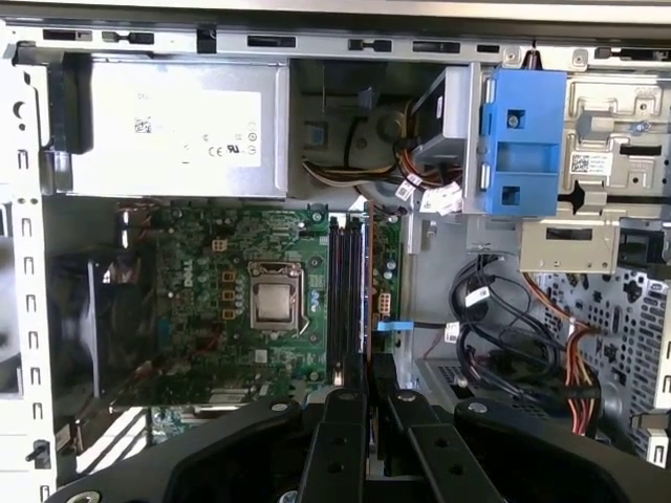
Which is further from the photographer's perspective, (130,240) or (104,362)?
(130,240)

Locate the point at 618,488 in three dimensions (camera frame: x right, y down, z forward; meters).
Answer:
(0.052, 0.043, 0.076)

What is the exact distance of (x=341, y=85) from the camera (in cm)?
24.1

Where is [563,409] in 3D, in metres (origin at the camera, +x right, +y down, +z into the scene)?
(0.169, 0.114, 0.304)

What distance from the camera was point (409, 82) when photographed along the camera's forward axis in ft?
0.97

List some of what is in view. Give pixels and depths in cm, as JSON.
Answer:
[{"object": "green motherboard", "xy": [210, 304], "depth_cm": 40.2}]

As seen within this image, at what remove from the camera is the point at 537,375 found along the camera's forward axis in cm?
35.2

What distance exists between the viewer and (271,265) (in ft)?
1.29

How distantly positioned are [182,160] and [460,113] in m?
0.17

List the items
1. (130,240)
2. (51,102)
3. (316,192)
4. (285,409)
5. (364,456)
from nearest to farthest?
1. (364,456)
2. (285,409)
3. (51,102)
4. (130,240)
5. (316,192)

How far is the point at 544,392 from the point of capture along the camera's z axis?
335 mm

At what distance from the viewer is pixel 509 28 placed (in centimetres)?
22.5

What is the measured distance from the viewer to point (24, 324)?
241 millimetres

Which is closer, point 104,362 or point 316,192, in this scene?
point 104,362

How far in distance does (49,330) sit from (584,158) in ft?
1.10

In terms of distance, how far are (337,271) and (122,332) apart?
0.613ft

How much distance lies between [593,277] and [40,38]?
41.4 centimetres

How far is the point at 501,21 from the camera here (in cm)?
22.4
